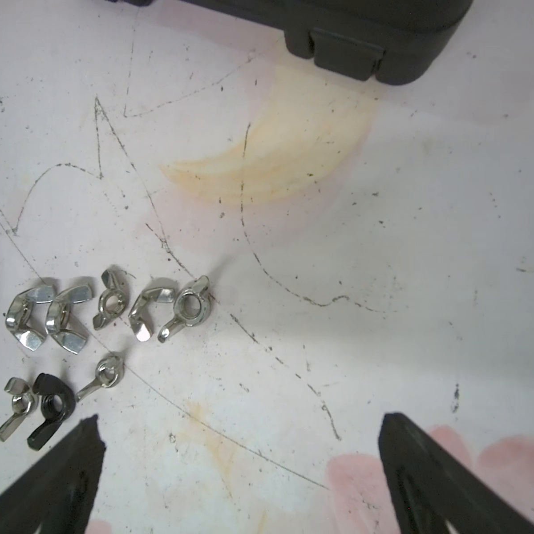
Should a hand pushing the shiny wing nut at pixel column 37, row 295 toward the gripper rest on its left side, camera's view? Yes
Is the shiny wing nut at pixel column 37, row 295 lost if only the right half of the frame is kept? Yes
